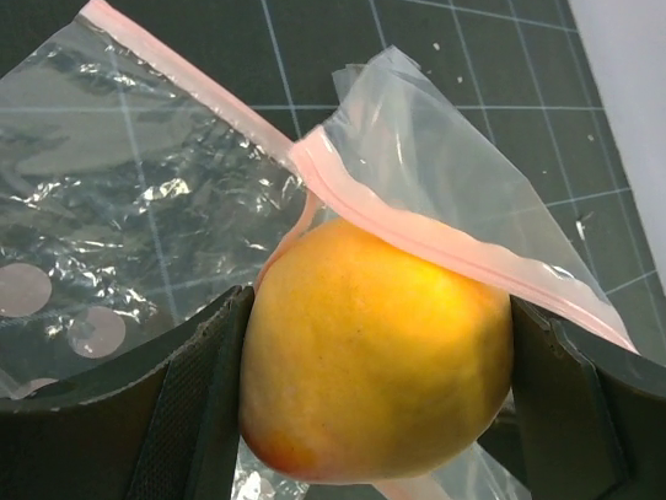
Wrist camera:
If we only count the gripper's forward direction, how far is the pink strip at pixel (98,11) from the fingertips? ~20.4 cm
Before grasping the pink strip at pixel (98,11), should you move the gripper right? (yes/no) No
